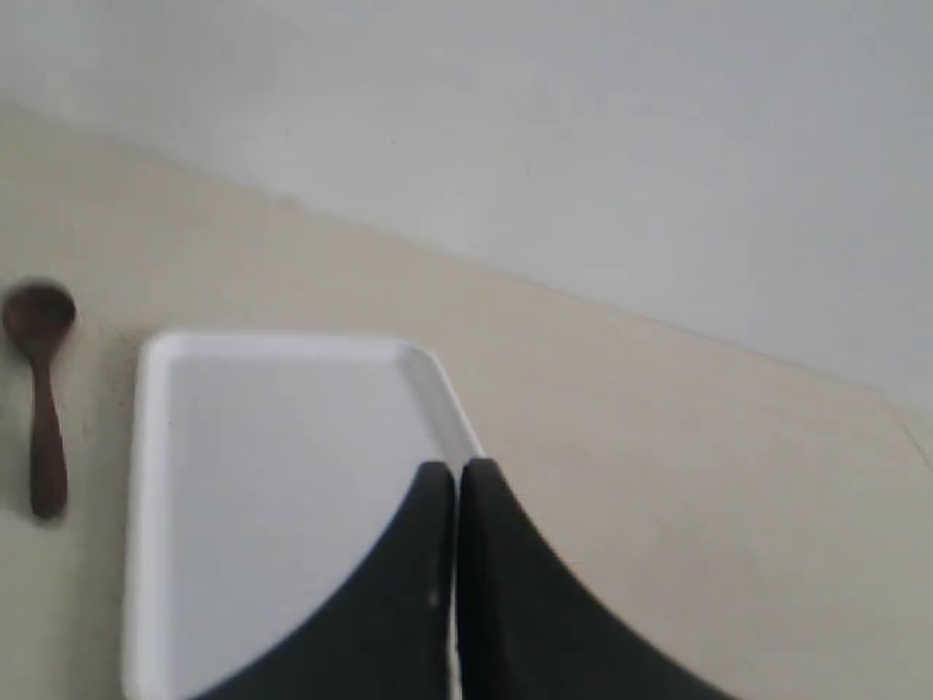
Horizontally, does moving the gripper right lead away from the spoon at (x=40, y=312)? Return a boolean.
true

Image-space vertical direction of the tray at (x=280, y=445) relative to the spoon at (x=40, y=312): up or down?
down

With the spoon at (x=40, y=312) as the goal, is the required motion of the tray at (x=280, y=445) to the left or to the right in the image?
left

